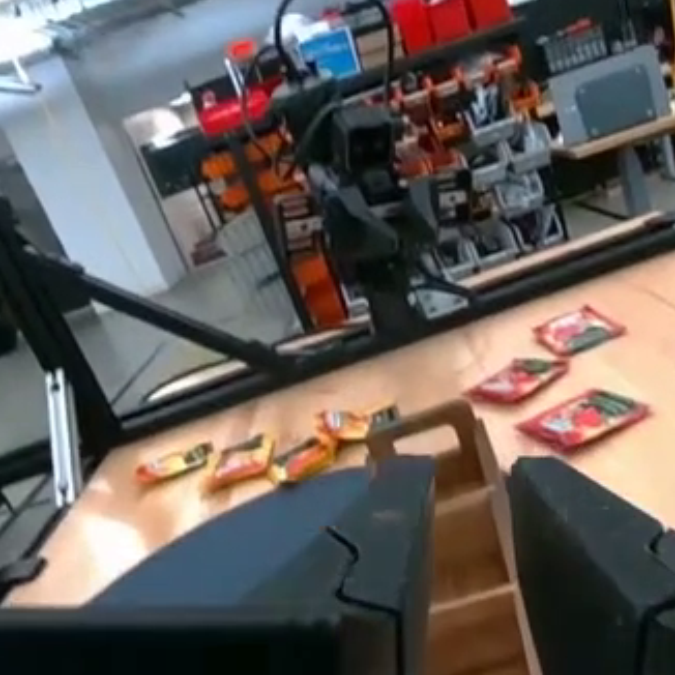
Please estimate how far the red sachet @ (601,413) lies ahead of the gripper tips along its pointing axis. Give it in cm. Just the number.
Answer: 33.4
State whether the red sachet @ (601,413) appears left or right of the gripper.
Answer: right
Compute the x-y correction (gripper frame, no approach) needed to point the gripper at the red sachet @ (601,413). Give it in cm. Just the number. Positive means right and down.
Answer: 12.5, 14.8
